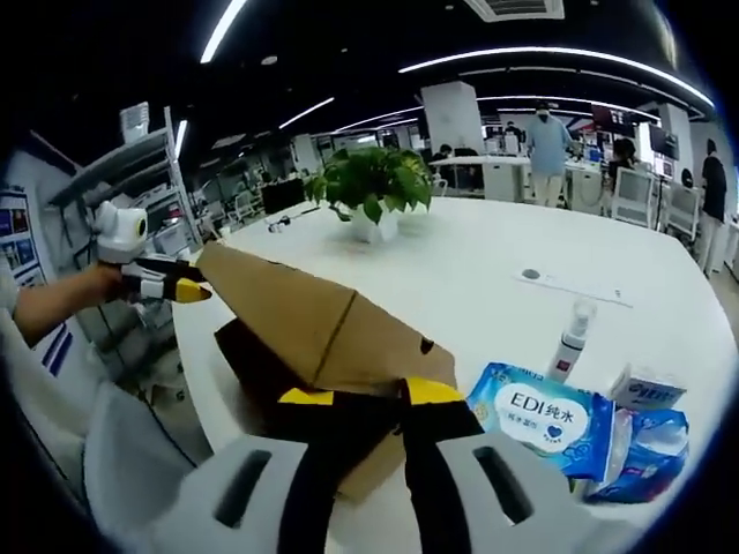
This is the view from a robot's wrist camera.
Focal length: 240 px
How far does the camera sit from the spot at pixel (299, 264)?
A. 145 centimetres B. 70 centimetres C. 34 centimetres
B. 70 centimetres
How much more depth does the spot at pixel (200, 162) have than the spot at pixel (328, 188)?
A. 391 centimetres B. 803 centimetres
A. 391 centimetres
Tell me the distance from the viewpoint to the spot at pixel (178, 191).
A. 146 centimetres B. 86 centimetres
A. 146 centimetres
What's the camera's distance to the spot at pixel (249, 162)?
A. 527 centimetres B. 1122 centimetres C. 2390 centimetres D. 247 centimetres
A. 527 centimetres
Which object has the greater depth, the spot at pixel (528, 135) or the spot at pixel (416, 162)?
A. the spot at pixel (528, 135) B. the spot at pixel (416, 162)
A. the spot at pixel (528, 135)
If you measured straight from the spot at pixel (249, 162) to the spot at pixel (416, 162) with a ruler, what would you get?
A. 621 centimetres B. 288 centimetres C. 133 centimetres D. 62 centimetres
A. 621 centimetres
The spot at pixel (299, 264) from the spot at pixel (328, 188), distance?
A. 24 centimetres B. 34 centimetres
A. 24 centimetres
